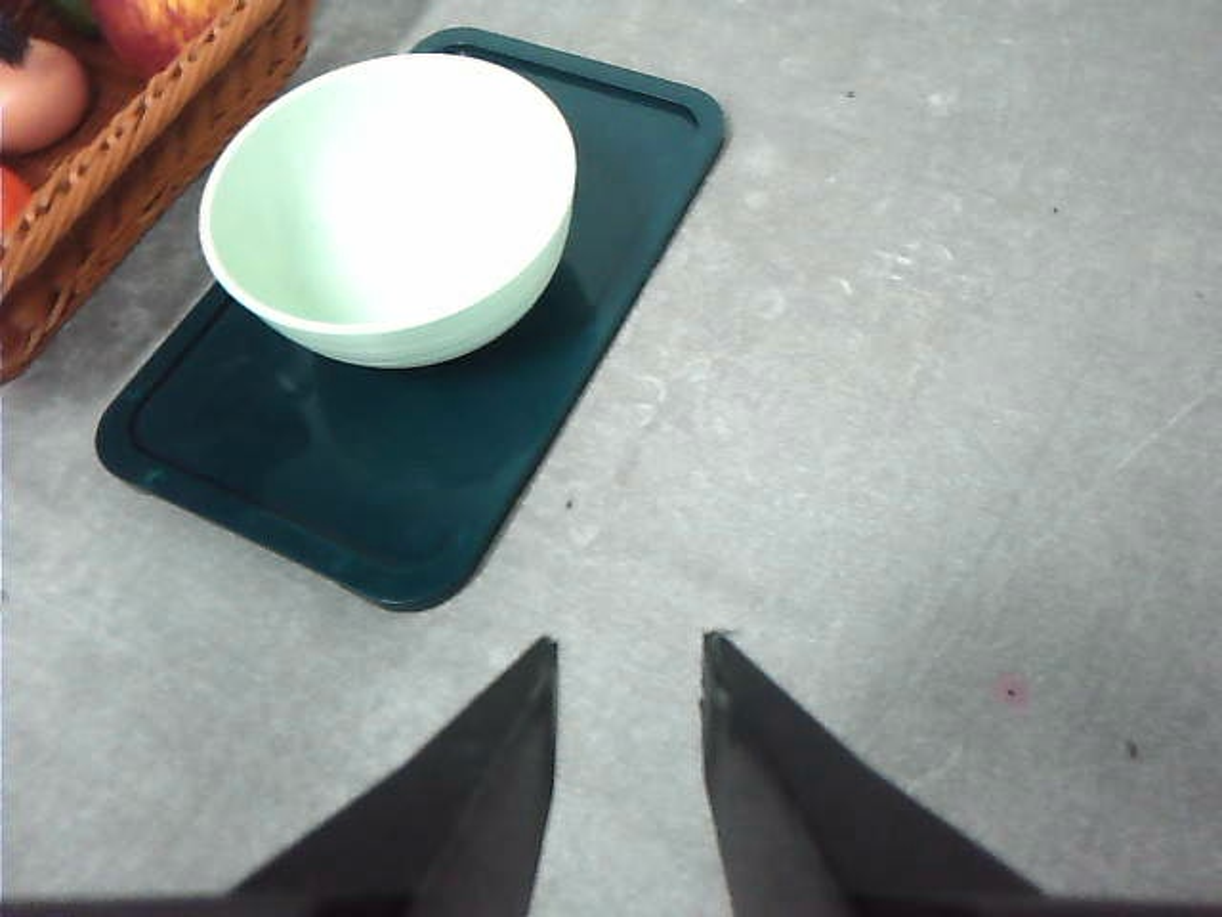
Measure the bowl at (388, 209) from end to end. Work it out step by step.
Real size ~ 13.0 cm
Edge pixels: (201, 210), (569, 210)
Apparent size = 569 - 201 = 368 px
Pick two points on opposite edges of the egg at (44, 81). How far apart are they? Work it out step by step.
Real size ~ 4.7 cm
Edge pixels: (44, 41), (44, 146)
Apparent size = 146 - 41 = 105 px
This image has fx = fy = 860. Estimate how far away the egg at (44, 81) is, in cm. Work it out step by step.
Distance from the camera = focal length * real size / apparent size = 860 * 4.7 / 105 = 38.5 cm
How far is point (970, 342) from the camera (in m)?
0.336
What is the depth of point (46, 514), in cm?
32.4
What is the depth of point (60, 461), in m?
0.335
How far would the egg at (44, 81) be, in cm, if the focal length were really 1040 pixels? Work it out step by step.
Distance from the camera = focal length * real size / apparent size = 1040 * 4.7 / 105 = 46.6 cm
